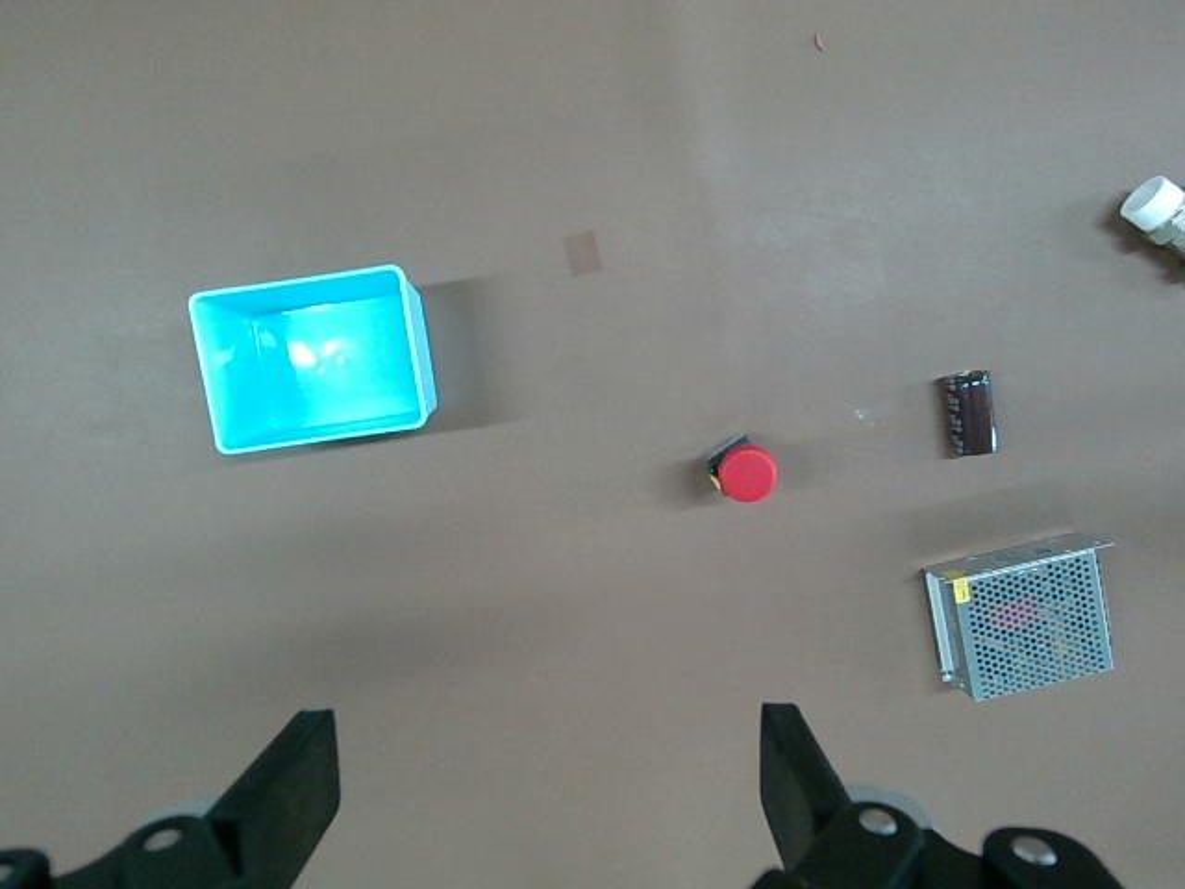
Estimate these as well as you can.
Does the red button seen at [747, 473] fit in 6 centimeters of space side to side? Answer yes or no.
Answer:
yes
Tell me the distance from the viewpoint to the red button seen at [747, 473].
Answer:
around 0.482 meters
